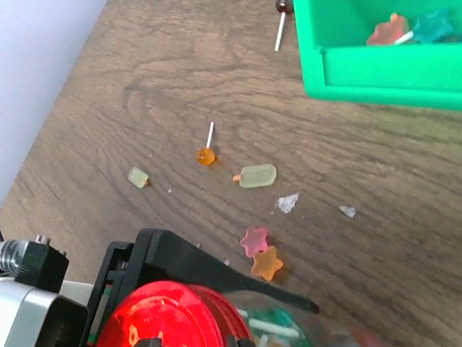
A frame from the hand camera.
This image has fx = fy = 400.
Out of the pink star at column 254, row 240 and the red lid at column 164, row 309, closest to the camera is the red lid.
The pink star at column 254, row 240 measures 17 millimetres across.
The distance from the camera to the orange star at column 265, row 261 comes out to 252 millimetres.
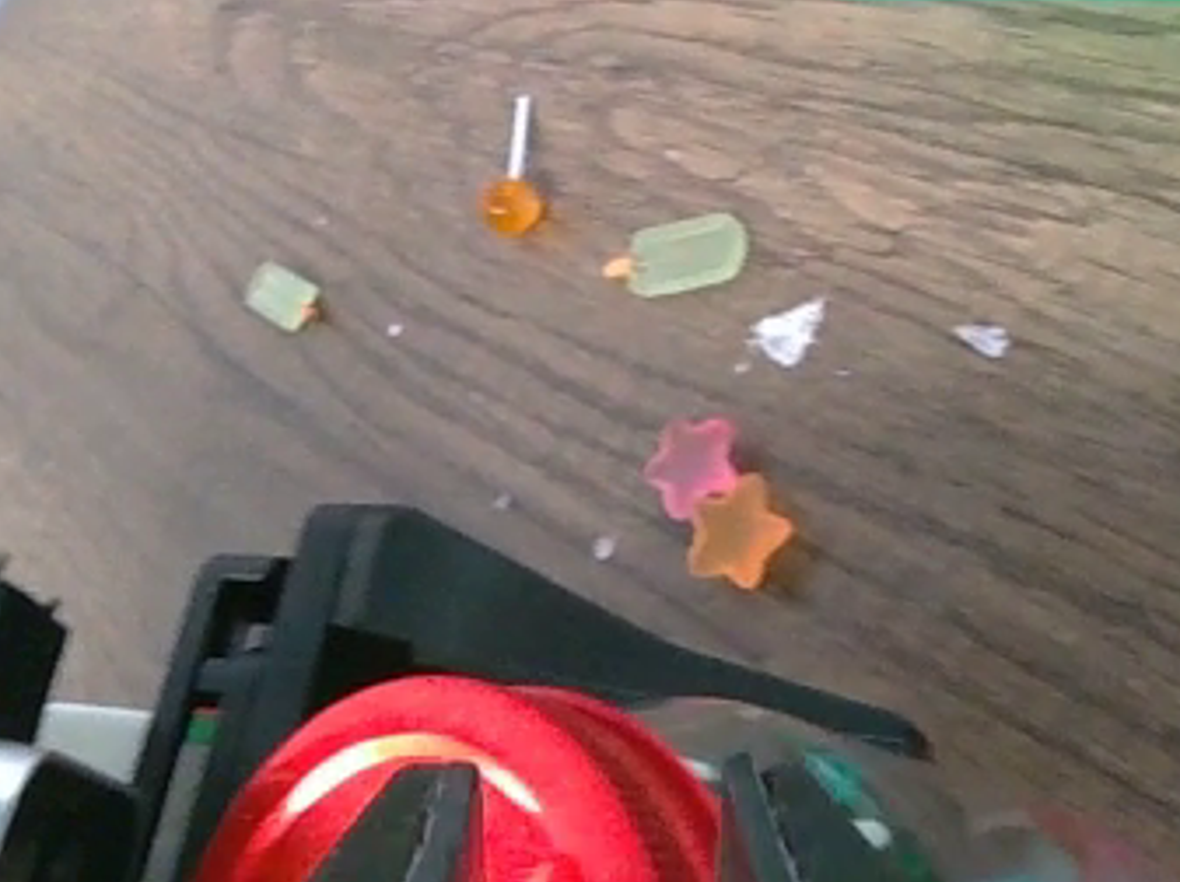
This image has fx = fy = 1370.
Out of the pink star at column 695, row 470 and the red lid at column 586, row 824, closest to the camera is the red lid.
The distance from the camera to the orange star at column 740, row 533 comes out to 262 millimetres.
